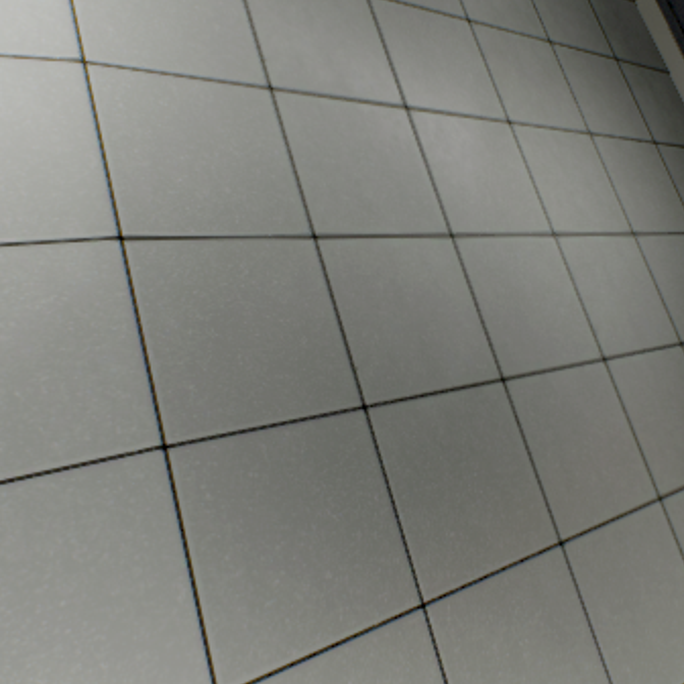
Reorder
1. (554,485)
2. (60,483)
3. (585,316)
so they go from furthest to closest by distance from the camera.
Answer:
1. (585,316)
2. (554,485)
3. (60,483)

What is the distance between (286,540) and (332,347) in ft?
1.64

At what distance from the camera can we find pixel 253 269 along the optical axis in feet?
5.63

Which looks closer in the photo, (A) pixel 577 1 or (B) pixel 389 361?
(B) pixel 389 361

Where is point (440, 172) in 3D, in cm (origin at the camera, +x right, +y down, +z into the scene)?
(35, -58, 218)

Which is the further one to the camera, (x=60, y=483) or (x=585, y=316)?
(x=585, y=316)

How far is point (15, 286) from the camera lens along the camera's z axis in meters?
1.48

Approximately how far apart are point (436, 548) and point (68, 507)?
0.84 meters

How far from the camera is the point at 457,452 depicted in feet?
5.83

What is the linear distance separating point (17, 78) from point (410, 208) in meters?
1.07

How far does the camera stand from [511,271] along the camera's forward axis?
215cm

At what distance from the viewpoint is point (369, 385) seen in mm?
1737

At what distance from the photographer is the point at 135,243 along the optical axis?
1605 millimetres

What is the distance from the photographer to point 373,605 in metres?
1.52

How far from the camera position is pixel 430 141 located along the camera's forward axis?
221 centimetres

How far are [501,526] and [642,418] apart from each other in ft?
2.57

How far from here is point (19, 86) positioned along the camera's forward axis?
1.65m

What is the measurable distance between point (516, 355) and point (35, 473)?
1326 mm

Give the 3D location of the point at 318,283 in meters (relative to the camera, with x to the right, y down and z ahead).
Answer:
(-0.05, -0.16, 1.79)

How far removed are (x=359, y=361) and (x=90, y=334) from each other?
0.64 meters

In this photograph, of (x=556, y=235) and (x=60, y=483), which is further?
(x=556, y=235)

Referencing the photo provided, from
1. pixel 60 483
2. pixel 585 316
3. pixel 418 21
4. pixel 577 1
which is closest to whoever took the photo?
pixel 60 483

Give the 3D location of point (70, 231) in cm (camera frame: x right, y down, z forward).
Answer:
(-59, -25, 156)
